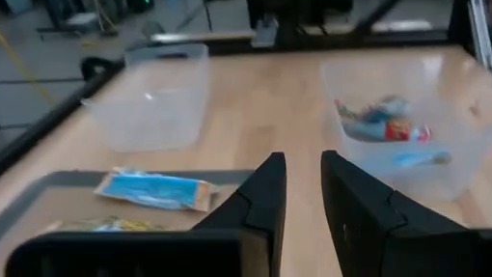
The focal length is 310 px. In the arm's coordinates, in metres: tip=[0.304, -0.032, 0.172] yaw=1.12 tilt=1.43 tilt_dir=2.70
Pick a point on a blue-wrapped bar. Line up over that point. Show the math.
Blue-wrapped bar: pixel (156, 188)
Where the gripper would land: below the picture
Gap right in the picture ≈ -0.146 m
Gap up in the picture ≈ 0.171 m
Picture right, in the arm's axes = (cos(yaw), sin(yaw)) = (cos(1.12), sin(1.12)) = (0.436, 0.900)
Picture up, in the arm's axes = (-sin(yaw), cos(yaw)) = (-0.900, 0.436)
Move = gap right × picture right + gap up × picture up = -0.146 × (0.436, 0.900) + 0.171 × (-0.900, 0.436) = (-0.218, -0.057) m
New position = tip + move = (0.304, -0.032) + (-0.218, -0.057) = (0.086, -0.089) m
Distance to move = √((-0.218)² + (-0.057)²) = 0.225 m
Already lined up (within 0.02 m)? 0.225 ≥ 0.02, so no
